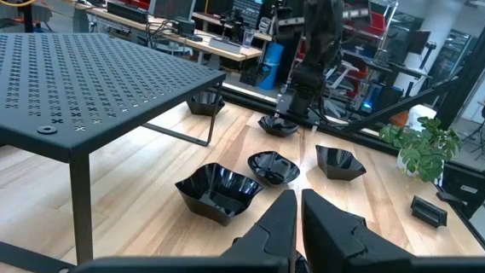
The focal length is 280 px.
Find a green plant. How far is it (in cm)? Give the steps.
Position in the image: (429, 146)
Edge pixels: (397, 126), (444, 161)
Apparent size = sqrt((444 - 397)^2 + (161 - 126)^2) = 59 px
True size: about 12.7 cm
Depth = focal length * true size / apparent size = 280 * 12.7 / 59 = 60.3 cm
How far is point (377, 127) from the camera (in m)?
0.770
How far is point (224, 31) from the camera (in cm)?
226.5
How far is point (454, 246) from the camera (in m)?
0.442
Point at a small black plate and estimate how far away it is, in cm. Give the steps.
Position in the image: (275, 170)
Edge pixels: (252, 155), (291, 180)
Apparent size = sqrt((291 - 252)^2 + (180 - 155)^2) = 46 px
True size: about 7.8 cm
Depth = focal length * true size / apparent size = 280 * 7.8 / 46 = 47.5 cm
